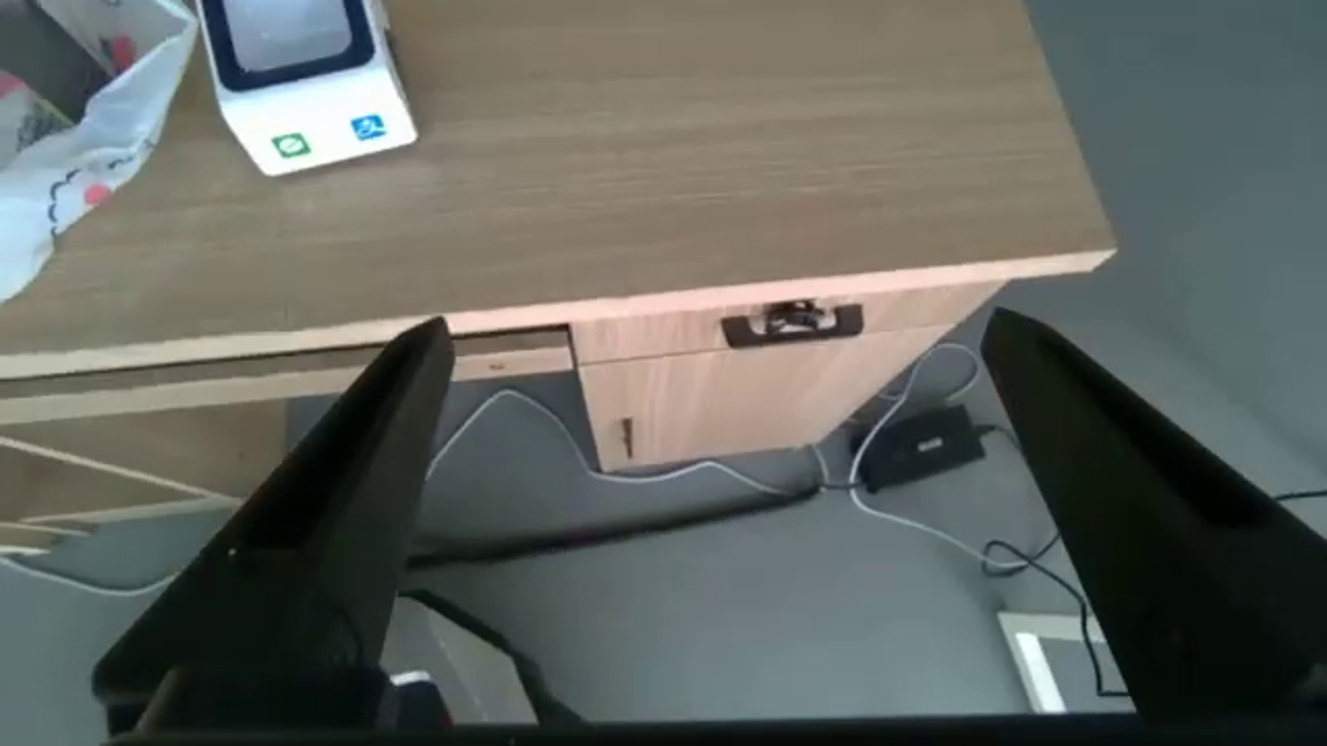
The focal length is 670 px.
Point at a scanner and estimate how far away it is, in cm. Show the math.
Position in the image: (299, 73)
Edges: (216, 94), (389, 51)
Size in the image = √((389 − 216)² + (94 − 51)²) = 178 px
True size ≈ 9.6 cm
Depth = focal length × true size / size in the image = 670 × 9.6 / 178 = 36.1 cm
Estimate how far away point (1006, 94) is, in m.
0.47
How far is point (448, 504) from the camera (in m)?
1.05
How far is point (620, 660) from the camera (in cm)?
102.1
